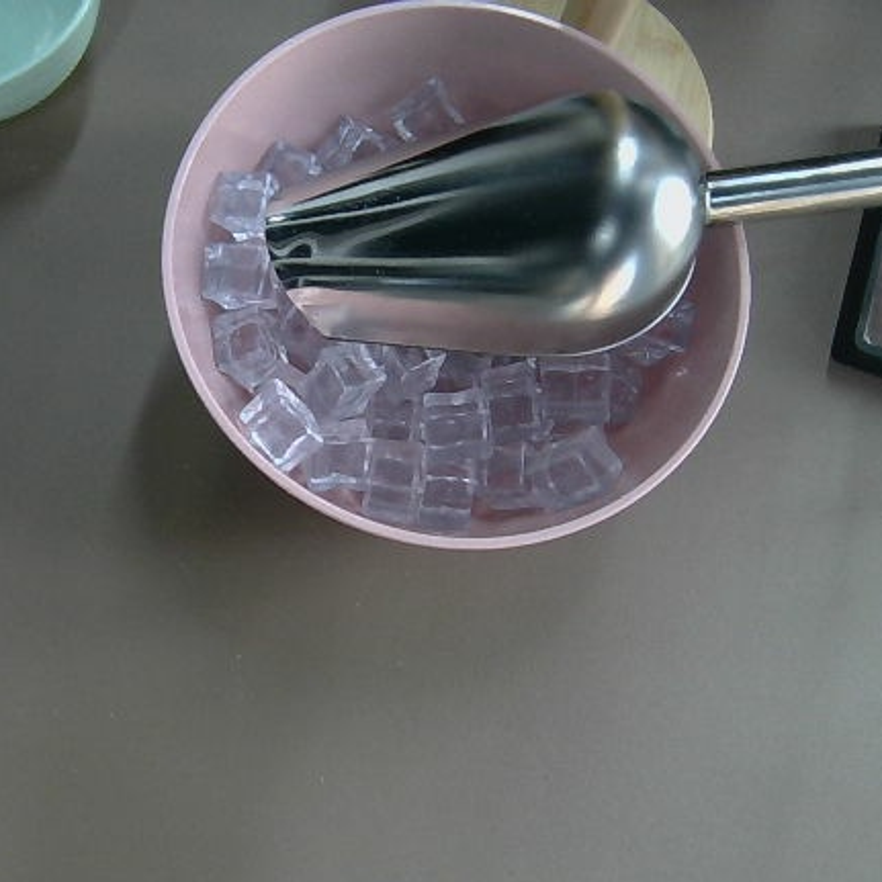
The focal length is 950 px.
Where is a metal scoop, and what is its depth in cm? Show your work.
Pixel: (537, 234)
Endpoints: (598, 93), (668, 309)
Size in the image = sqrt((668 - 598)**2 + (309 - 93)**2) = 227 px
Physical size ~ 7.5 cm
Distance = focal length * physical size / size in the image = 950 * 7.5 / 227 = 31.4 cm
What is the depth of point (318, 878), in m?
0.36
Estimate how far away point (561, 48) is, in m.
0.34
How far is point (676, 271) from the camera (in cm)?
31.0
